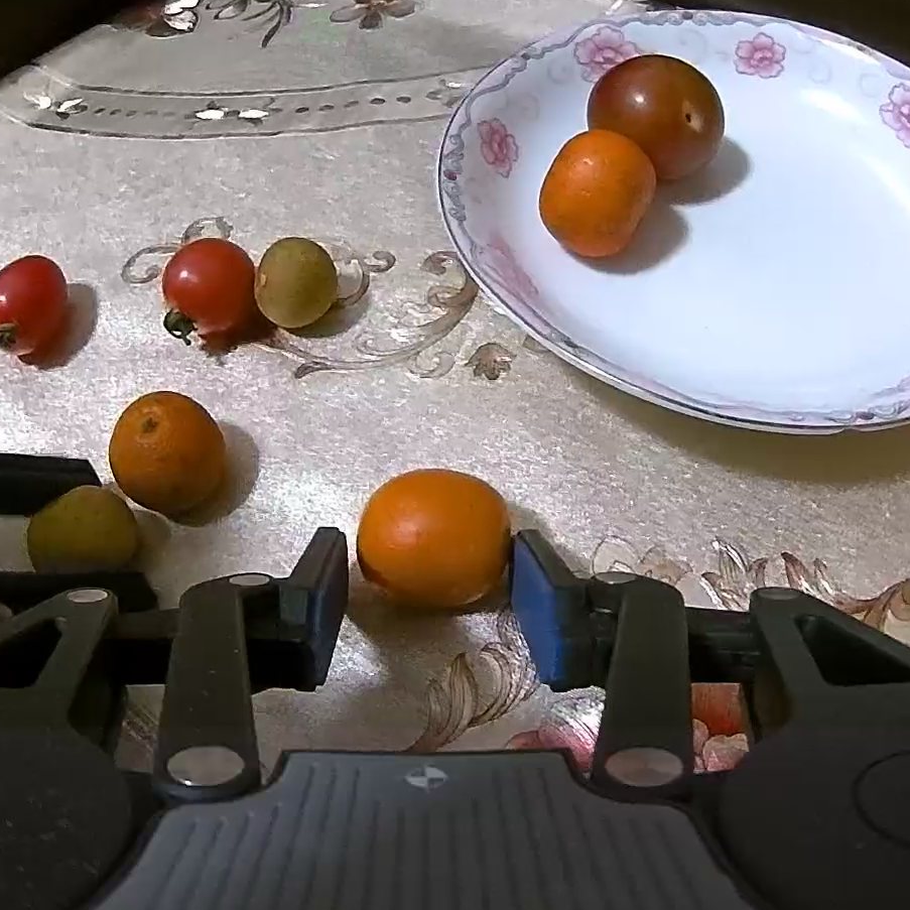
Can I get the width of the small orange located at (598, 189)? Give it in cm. ~2.8 centimeters.
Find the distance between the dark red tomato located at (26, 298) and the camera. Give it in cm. ~21.1 centimeters.
